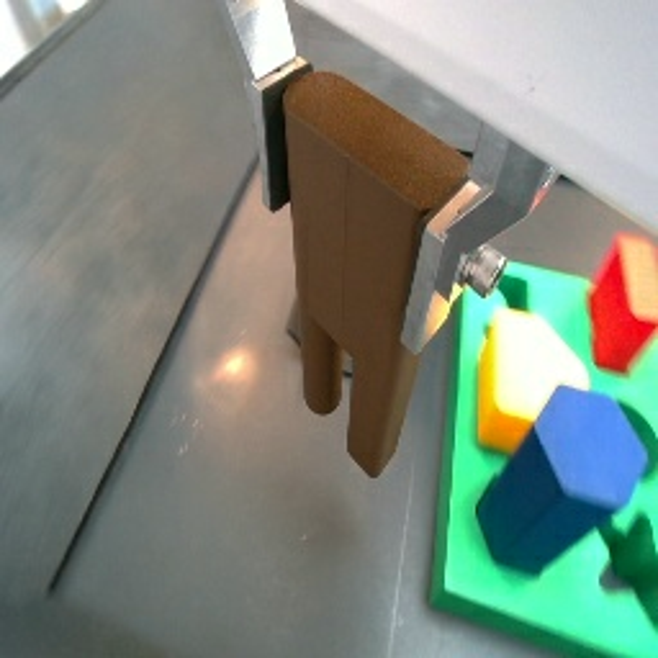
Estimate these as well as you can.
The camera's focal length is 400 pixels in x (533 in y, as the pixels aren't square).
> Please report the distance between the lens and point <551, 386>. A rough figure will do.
10 inches
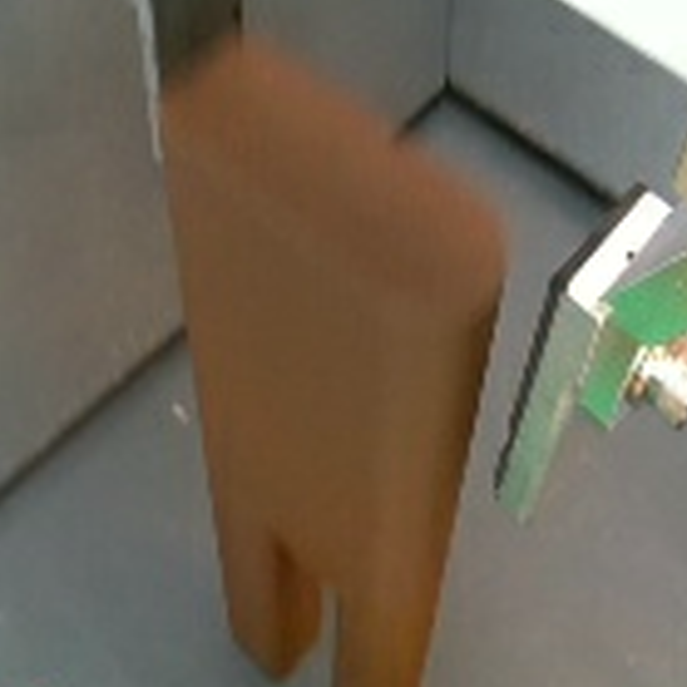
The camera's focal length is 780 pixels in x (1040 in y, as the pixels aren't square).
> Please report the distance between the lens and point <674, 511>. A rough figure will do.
11 inches
